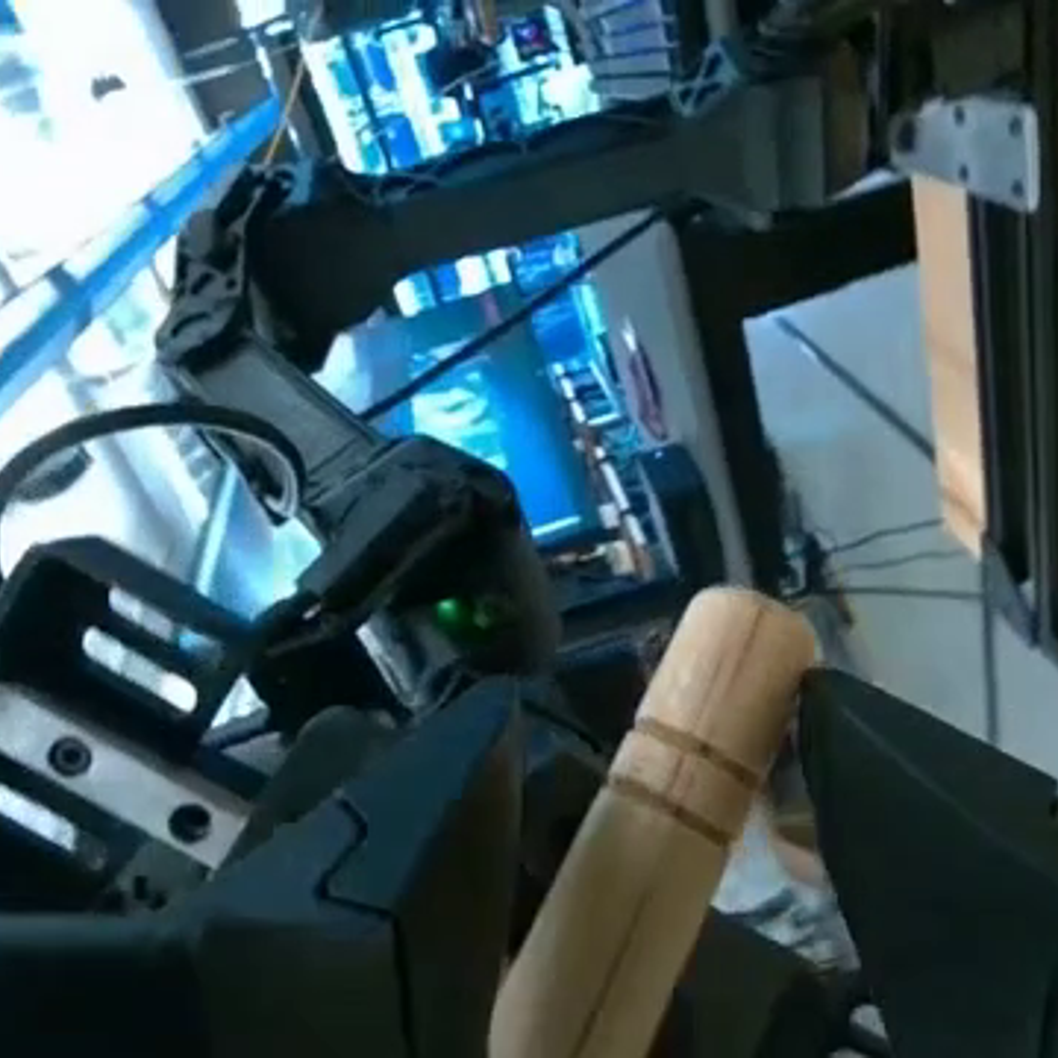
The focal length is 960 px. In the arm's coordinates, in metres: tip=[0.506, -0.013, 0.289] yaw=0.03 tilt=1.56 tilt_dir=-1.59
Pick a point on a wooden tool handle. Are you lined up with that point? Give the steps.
Wooden tool handle: pixel (603, 953)
Going straight down, the gripper lands at: (697, 692)
Error right in the picture ≈ 0.018 m (measured in the arm's xy plane; from this camera angle, the point appears left of the landing spot)
Error up in the picture ≈ 0.017 m (measured in the arm's xy plane; from this camera angle, the point appears below the landing spot)
Picture right, in the arm's axes = (cos(yaw), sin(yaw)) = (cos(0.03), sin(0.03)) = (1.000, 0.030)
Picture up, in the arm's axes = (-sin(yaw), cos(yaw)) = (-0.030, 1.000)
Move = error right · picture right + error up · picture up = 0.018 · (1.000, 0.030) + 0.017 · (-0.030, 1.000) = (0.017, 0.018) m
Goal = tip + move = (0.506, -0.013) + (0.017, 0.018) = (0.523, 0.005) m
Length of the move = √(0.017² + 0.018²) = 0.025 m
Lined up (within 0.02 m)? 0.025 ≥ 0.02, so no
